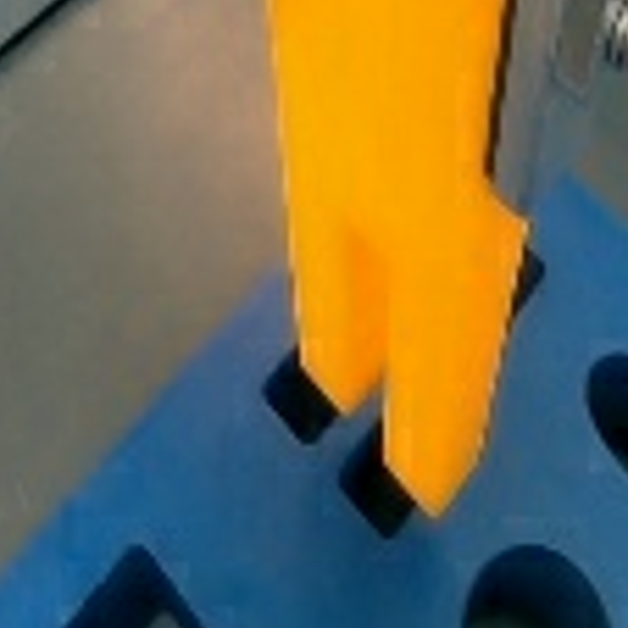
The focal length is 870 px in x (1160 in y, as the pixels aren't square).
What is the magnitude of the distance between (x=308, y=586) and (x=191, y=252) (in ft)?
0.452

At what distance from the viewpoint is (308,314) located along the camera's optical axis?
0.713 feet

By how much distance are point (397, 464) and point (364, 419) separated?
48 mm

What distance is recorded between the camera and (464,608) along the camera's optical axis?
0.816 feet

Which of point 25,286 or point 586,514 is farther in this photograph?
point 25,286

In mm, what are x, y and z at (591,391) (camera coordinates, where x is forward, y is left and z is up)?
(287, -93, -19)

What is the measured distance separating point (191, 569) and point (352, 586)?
46 mm

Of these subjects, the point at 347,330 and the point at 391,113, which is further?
the point at 347,330

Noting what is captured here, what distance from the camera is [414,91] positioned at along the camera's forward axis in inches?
5.25

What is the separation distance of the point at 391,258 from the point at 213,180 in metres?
0.212

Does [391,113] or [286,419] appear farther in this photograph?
[286,419]

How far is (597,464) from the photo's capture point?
0.263 metres

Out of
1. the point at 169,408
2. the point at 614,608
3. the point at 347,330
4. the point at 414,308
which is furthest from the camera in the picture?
the point at 169,408

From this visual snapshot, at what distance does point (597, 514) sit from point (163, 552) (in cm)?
12.6

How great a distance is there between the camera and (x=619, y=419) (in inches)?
11.79

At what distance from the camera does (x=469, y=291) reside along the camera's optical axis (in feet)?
0.514

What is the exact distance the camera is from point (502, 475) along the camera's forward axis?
262 mm

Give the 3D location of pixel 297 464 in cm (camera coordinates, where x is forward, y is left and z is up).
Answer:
(26.6, 0.5, -3.3)

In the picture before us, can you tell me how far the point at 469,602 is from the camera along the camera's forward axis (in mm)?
259

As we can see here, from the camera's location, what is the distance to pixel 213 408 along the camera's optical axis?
27.4cm

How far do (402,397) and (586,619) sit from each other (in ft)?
0.329

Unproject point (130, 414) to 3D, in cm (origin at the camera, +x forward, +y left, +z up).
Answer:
(32.8, 6.7, -2.7)

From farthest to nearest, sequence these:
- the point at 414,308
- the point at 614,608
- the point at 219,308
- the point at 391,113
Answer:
1. the point at 219,308
2. the point at 614,608
3. the point at 414,308
4. the point at 391,113
